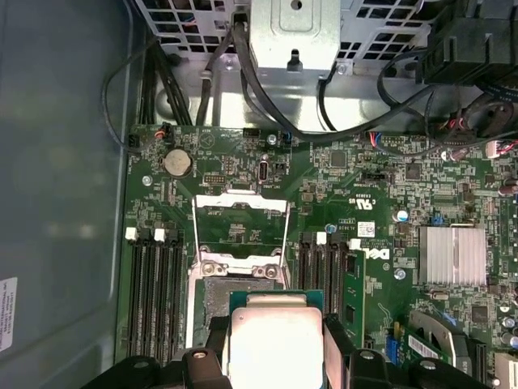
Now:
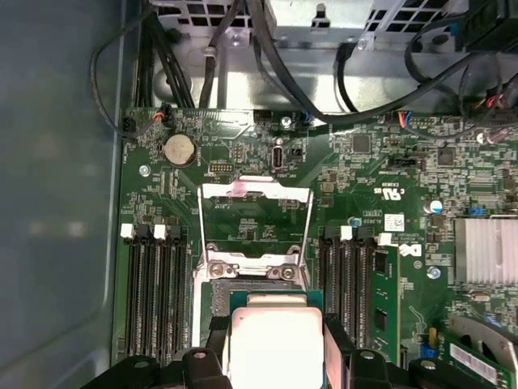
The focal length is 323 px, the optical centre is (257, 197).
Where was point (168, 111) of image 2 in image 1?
[168, 129]
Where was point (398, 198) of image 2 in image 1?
[370, 207]
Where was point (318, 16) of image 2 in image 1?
[292, 59]
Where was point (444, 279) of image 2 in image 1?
[409, 280]
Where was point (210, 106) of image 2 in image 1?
[206, 123]
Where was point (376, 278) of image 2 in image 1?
[347, 278]
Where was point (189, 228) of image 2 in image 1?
[185, 231]
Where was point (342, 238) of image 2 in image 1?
[318, 243]
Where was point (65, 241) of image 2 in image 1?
[79, 242]
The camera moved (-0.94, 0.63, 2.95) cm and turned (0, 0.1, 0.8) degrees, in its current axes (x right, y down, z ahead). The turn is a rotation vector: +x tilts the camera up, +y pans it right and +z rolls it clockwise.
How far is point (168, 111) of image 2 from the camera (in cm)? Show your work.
Same point in image 1: (168, 129)
Lens distortion: small
Without the rotation = (168, 129) rotated by (0, -0.1, -0.8) degrees = (166, 130)
Disparity in y = 130 - 111 = 19 px
Pixels from centre = 130 - 197 = -67 px
Depth = (focal length * move down - pixels from centre * move ahead) / disparity = (323 * 0.63 - (-67) * 2.95) / 19 = (203.49 - (-197.65)) / 19 = 401.14 / 19 = 21.1 cm
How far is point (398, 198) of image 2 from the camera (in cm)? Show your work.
Same point in image 1: (370, 207)
Lens distortion: small
Without the rotation = (370, 207) rotated by (0, -0.1, -0.8) degrees = (369, 205)
Disparity in x = 369 - 398 = -29 px
Pixels from centre = 369 - 257 = 112 px
Depth = (focal length * move right - pixels from centre * move ahead) / disparity = (323 * (-0.94) - 112 * 2.95) / (-29) = (-303.62 - 330.4) / (-29) = -634.02 / (-29) = 21.9 cm
